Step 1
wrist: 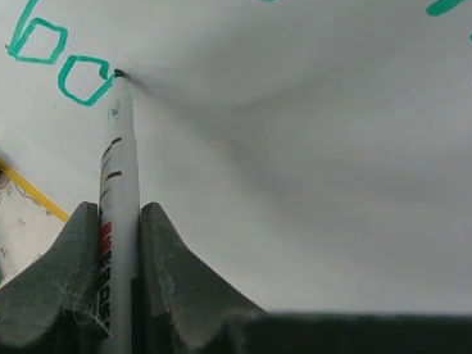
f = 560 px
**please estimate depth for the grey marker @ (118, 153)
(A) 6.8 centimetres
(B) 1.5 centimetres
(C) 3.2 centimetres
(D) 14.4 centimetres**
(D)

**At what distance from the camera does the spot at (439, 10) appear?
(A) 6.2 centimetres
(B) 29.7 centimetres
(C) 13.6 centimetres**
(C)

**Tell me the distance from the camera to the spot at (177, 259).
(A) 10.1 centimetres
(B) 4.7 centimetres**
(A)

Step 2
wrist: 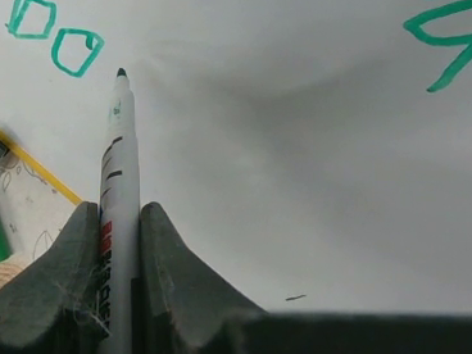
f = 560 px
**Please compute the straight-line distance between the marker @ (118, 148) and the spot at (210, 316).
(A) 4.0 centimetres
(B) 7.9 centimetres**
(B)

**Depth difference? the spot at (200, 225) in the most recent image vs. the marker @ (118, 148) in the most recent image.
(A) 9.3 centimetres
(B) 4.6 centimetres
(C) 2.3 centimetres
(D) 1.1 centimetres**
(A)

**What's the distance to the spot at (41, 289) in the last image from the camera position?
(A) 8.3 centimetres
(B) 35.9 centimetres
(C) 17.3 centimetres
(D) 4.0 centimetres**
(A)

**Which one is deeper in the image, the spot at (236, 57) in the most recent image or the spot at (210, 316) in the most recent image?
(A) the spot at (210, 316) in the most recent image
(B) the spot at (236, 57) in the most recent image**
(B)

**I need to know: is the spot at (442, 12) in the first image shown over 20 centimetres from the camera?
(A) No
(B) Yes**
(A)

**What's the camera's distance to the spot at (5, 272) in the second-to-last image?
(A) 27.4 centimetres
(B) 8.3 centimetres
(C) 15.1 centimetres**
(A)

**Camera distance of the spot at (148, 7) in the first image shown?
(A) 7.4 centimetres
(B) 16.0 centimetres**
(B)

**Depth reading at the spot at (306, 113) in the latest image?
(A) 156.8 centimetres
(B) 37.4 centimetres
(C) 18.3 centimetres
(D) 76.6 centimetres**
(C)

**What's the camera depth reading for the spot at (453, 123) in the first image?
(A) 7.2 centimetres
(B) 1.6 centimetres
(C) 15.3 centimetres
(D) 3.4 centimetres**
(C)

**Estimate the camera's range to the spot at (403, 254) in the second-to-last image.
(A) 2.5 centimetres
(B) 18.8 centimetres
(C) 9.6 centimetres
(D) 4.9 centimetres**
(B)

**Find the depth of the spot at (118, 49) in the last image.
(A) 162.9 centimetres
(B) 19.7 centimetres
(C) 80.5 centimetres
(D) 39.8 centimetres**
(B)

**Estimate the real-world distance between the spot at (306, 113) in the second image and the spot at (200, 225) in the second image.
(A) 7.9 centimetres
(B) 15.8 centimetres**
(A)

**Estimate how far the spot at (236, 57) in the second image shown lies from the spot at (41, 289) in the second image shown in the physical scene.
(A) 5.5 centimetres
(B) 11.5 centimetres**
(B)

